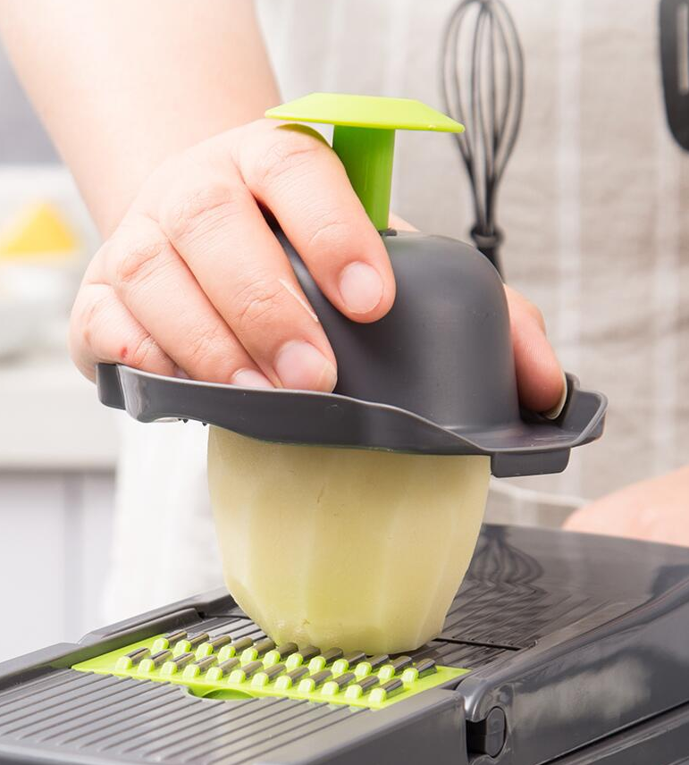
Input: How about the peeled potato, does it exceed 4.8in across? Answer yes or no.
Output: no
